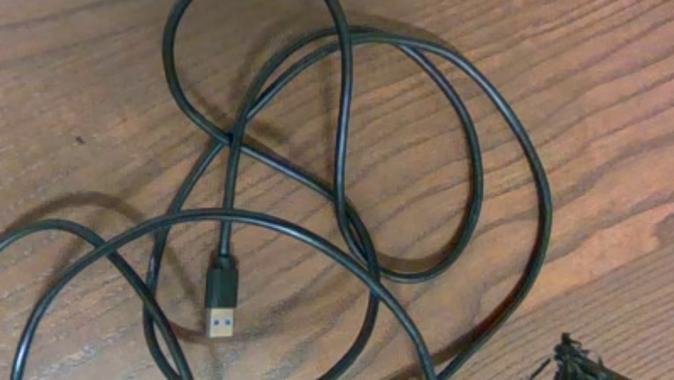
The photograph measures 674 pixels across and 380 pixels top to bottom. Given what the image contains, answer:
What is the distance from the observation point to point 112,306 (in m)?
0.229

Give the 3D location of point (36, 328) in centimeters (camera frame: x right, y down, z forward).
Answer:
(-13.1, 6.0, 22.0)

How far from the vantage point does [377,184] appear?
0.266m

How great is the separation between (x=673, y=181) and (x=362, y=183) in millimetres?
161

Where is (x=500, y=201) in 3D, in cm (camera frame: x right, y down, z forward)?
(7.8, 0.6, 28.0)

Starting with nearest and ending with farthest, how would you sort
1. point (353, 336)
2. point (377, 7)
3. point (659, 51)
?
1. point (353, 336)
2. point (377, 7)
3. point (659, 51)

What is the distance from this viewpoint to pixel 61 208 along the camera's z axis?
0.751 feet

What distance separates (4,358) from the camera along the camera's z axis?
0.215 metres

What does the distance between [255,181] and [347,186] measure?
0.142 feet

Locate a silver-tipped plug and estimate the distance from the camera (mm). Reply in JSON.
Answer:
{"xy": [222, 301], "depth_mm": 238}

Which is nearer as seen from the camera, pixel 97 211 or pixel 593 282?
pixel 97 211

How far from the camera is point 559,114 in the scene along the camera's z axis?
0.294 m

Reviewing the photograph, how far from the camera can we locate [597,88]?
0.300 metres

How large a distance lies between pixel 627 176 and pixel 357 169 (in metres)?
0.139

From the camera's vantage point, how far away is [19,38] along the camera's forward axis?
0.232m

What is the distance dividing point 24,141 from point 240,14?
4.53 inches

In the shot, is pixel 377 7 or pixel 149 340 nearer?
pixel 149 340

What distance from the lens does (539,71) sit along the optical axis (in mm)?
295
